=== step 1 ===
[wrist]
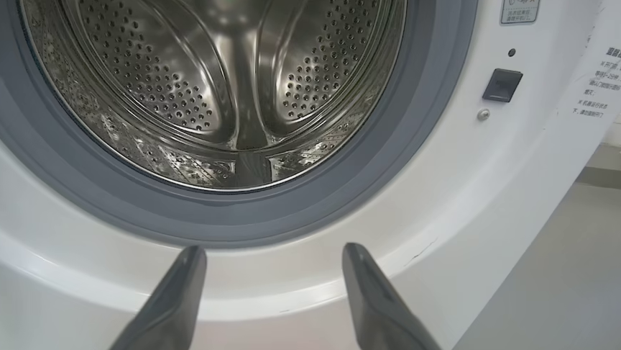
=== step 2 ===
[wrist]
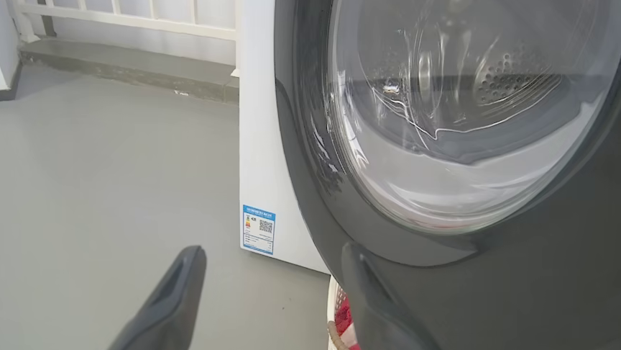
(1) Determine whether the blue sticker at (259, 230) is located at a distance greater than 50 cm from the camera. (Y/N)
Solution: Y
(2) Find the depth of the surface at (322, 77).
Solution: 48.5 cm
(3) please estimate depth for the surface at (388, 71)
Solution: 51.0 cm
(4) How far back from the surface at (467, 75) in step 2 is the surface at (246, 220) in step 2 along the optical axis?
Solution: 18.7 cm
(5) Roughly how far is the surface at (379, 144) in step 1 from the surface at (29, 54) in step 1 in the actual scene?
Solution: 26.9 cm
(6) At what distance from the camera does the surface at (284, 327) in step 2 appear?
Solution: 59.9 cm
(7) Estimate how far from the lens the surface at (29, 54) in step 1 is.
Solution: 23.4 cm
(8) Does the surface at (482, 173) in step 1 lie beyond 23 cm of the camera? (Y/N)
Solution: Y
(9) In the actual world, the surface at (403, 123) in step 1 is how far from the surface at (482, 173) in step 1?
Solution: 8.5 cm
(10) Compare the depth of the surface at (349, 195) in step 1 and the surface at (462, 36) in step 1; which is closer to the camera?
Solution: The surface at (462, 36) in step 1
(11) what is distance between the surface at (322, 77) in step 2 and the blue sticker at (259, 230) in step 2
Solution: 33.5 cm
